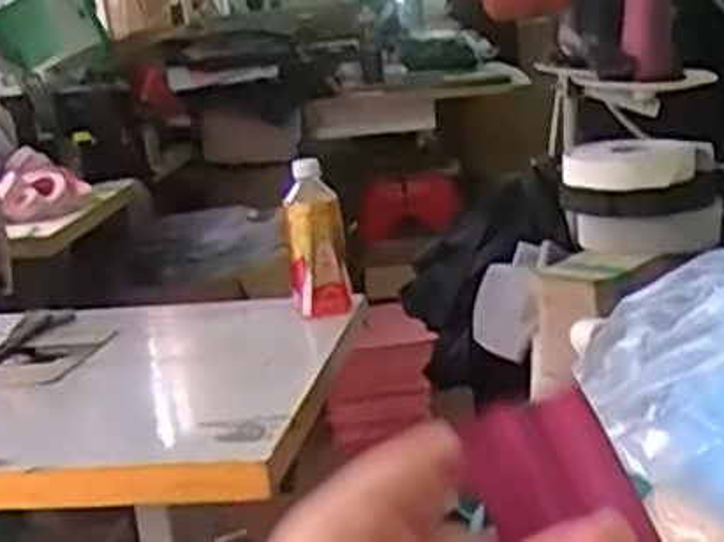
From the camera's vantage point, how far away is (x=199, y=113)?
2606mm

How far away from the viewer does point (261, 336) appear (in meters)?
1.328

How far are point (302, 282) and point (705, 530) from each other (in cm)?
77.0

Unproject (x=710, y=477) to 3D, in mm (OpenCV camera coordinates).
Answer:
(147, 87, 429)

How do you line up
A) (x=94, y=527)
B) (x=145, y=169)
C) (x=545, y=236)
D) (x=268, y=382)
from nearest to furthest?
(x=545, y=236) → (x=268, y=382) → (x=94, y=527) → (x=145, y=169)

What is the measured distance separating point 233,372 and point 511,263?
38.1 cm

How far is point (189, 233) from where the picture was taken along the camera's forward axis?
2209 mm

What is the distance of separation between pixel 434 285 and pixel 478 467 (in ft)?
2.889

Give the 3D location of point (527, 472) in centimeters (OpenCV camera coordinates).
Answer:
(4.7, 5.8, 29.4)

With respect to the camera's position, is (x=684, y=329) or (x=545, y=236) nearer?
(x=684, y=329)

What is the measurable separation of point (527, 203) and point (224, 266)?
1219 millimetres

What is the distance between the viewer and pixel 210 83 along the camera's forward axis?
108.70 inches

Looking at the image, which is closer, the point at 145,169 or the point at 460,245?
the point at 460,245

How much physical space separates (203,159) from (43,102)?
1.276ft

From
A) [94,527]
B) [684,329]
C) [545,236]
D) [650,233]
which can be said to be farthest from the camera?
[94,527]

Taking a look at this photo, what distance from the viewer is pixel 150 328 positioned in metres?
1.235

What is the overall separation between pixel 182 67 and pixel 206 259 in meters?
0.789

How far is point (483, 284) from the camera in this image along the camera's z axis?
3.804 ft

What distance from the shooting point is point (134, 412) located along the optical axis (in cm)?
117.8

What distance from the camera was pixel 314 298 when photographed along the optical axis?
119.6 centimetres

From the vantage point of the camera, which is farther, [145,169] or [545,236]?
[145,169]

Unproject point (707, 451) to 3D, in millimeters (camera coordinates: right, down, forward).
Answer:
(144, 76, 427)

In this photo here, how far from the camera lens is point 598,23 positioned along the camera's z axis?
3.319 feet
